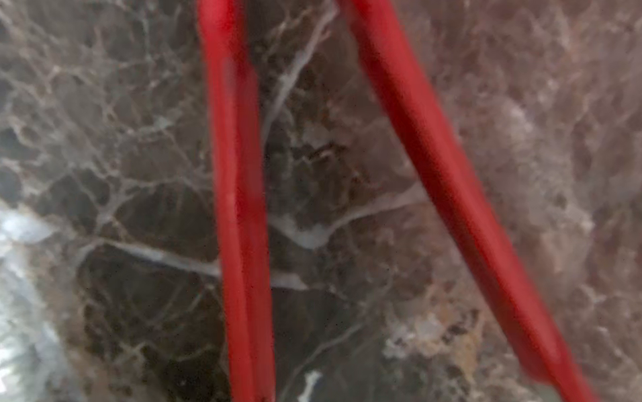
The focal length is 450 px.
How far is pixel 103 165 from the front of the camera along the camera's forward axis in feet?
0.270

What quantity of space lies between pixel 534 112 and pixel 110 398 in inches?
4.54

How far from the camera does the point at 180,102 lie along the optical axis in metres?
0.086

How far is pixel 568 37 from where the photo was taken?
4.71 inches

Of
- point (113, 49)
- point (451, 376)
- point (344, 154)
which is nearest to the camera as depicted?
point (113, 49)

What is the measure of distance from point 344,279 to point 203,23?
61mm

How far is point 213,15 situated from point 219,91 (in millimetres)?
14

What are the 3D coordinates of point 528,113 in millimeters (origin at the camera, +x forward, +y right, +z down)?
(119, 48, -20)

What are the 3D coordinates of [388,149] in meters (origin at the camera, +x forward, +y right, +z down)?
(0.106, 0.014, -0.011)

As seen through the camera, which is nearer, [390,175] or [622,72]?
[390,175]

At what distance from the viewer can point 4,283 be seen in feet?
0.258

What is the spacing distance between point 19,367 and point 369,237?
3.08 inches

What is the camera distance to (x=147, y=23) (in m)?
0.081

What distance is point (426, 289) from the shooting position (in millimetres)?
117

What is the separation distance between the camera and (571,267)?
0.133 m

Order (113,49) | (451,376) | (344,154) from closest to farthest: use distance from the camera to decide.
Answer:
(113,49) → (344,154) → (451,376)

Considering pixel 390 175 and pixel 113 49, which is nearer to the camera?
pixel 113 49

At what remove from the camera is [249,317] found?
0.320 feet

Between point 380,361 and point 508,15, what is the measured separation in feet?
0.268

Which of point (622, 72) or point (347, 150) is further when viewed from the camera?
point (622, 72)

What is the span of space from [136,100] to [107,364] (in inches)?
2.03

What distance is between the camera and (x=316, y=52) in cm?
9.5

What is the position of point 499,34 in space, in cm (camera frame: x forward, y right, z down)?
(11.2, 4.0, -3.6)
